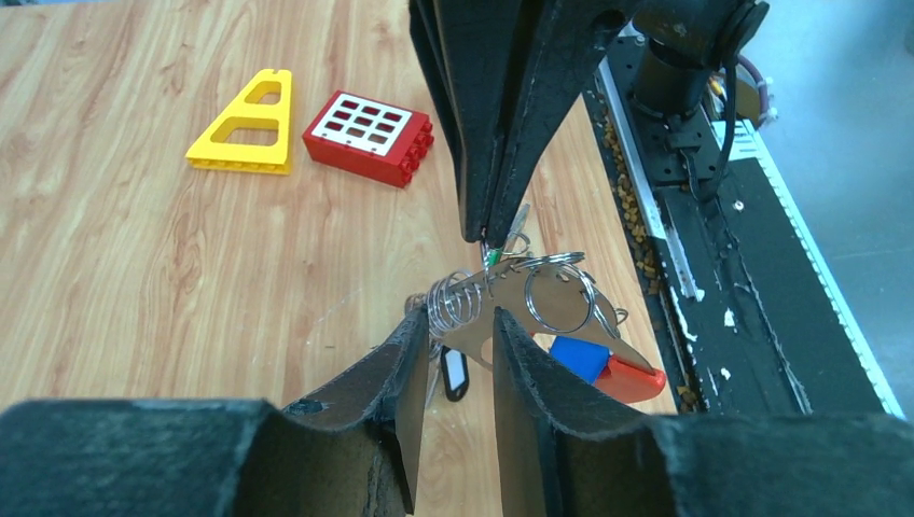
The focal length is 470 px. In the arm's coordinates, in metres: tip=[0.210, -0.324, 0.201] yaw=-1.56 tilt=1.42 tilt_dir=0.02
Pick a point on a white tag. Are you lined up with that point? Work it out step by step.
White tag: at (456, 375)
Spot straight below the gripper: (482, 432)
Gap right in the picture ≈ -0.018 m
Gap up in the picture ≈ 0.036 m
Picture right, in the arm's axes = (cos(yaw), sin(yaw)) = (cos(-1.56), sin(-1.56)) = (0.011, -1.000)
Picture up, in the arm's axes = (-sin(yaw), cos(yaw)) = (1.000, 0.011)
Move = gap right × picture right + gap up × picture up = -0.018 × (0.011, -1.000) + 0.036 × (1.000, 0.011) = (0.036, 0.018) m
Target = tip + move = (0.210, -0.324) + (0.036, 0.018) = (0.246, -0.306) m
Length of the move = √(0.036² + 0.018²) = 0.040 m
Lined up (within 0.02 m)? 0.040 ≥ 0.02, so no
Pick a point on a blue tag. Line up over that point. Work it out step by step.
Blue tag: at (579, 357)
Spot straight below the gripper: (482, 432)
Gap right in the picture ≈ 0.046 m
Gap up in the picture ≈ 0.005 m
Picture right, in the arm's axes = (cos(yaw), sin(yaw)) = (cos(-1.56), sin(-1.56)) = (0.011, -1.000)
Picture up, in the arm's axes = (-sin(yaw), cos(yaw)) = (1.000, 0.011)
Move = gap right × picture right + gap up × picture up = 0.046 × (0.011, -1.000) + 0.005 × (1.000, 0.011) = (0.006, -0.046) m
Target = tip + move = (0.210, -0.324) + (0.006, -0.046) = (0.216, -0.370) m
Length of the move = √(0.006² + (-0.046)²) = 0.046 m
Lined up before moving (within 0.02 m)? 0.046 ≥ 0.02, so no
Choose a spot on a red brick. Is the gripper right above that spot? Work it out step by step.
Red brick: at (367, 135)
Spot straight below the gripper: (482, 432)
Gap right in the picture ≈ -0.096 m
Gap up in the picture ≈ 0.241 m
Picture right, in the arm's axes = (cos(yaw), sin(yaw)) = (cos(-1.56), sin(-1.56)) = (0.011, -1.000)
Picture up, in the arm's axes = (-sin(yaw), cos(yaw)) = (1.000, 0.011)
Move = gap right × picture right + gap up × picture up = -0.096 × (0.011, -1.000) + 0.241 × (1.000, 0.011) = (0.240, 0.099) m
Target = tip + move = (0.210, -0.324) + (0.240, 0.099) = (0.450, -0.225) m
Length of the move = √(0.240² + 0.099²) = 0.260 m
Lined up (within 0.02 m)? 0.260 ≥ 0.02, so no
